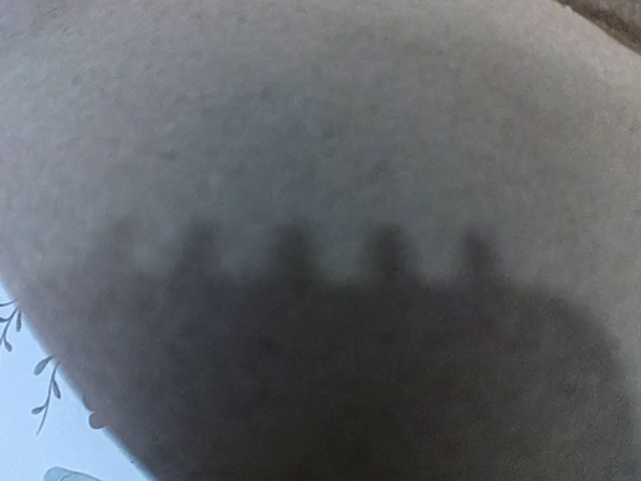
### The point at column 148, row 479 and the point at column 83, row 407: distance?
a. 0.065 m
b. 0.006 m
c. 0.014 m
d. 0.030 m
d.

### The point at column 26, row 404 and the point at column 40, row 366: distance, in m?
0.014 m

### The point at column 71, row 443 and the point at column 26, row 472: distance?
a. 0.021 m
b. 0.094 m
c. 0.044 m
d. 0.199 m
a.

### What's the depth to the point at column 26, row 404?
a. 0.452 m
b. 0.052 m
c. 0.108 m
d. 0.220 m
c.

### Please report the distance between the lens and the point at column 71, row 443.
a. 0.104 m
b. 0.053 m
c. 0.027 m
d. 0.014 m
a.

